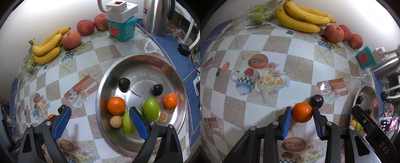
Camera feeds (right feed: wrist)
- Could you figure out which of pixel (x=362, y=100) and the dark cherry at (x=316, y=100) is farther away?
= pixel (x=362, y=100)
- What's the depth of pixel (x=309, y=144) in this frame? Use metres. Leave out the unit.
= 0.136
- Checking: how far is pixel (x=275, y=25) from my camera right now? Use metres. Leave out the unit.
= 0.181
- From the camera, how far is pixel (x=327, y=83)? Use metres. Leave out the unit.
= 0.176
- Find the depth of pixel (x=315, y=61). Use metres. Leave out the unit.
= 0.179
